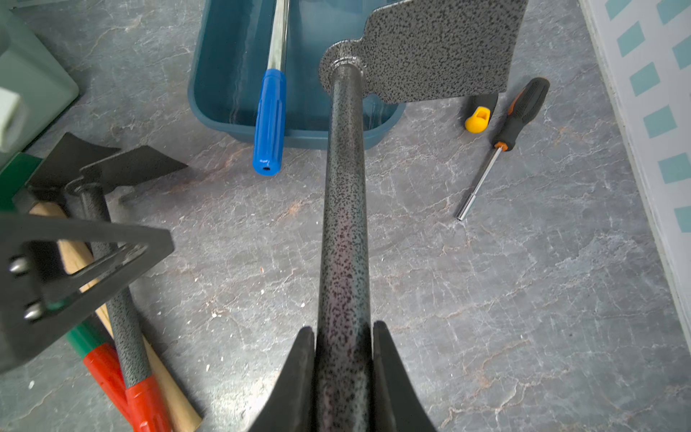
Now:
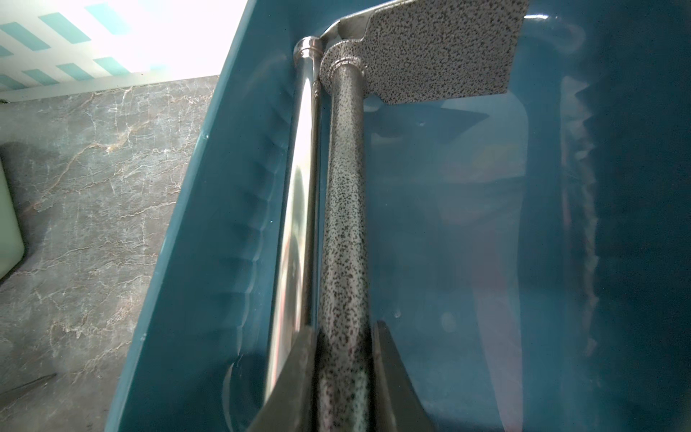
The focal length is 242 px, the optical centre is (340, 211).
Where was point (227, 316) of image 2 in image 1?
[226, 85]
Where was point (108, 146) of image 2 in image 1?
[126, 27]
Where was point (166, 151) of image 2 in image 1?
[170, 27]
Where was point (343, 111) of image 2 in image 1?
moved
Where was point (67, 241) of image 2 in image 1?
[109, 83]
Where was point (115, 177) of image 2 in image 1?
[136, 44]
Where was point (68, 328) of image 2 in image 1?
[124, 126]
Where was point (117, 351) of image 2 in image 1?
[160, 130]
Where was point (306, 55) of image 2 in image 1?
out of view
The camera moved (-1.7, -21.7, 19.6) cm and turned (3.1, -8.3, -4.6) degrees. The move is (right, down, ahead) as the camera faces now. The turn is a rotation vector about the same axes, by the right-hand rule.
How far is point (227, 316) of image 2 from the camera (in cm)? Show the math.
Same point in image 1: (226, 85)
Lens distortion: small, but non-square pixels can throw off triangulation
Depth by eye ≈ 16.1 cm
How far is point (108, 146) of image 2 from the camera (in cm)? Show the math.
Same point in image 1: (126, 27)
Lens distortion: small, but non-square pixels can throw off triangulation
Depth by eye ≈ 26.0 cm
